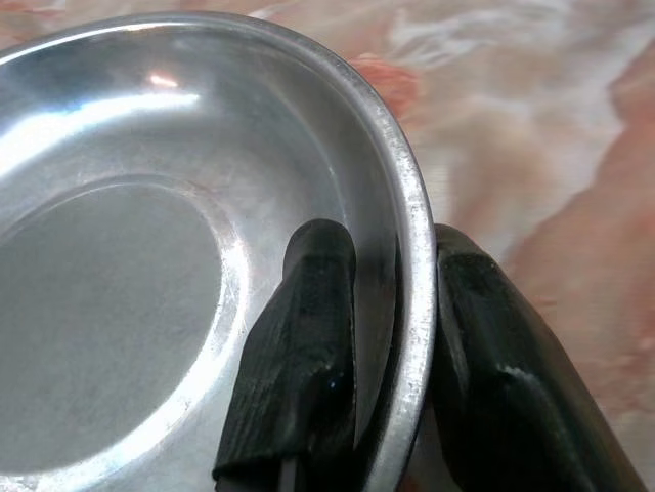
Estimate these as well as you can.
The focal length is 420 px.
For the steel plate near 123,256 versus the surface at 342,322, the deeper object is the steel plate near 123,256.
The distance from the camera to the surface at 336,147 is 0.118 metres.
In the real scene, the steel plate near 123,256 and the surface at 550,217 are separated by 0.132 metres, point to point.
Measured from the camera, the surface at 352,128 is 0.106 metres away.
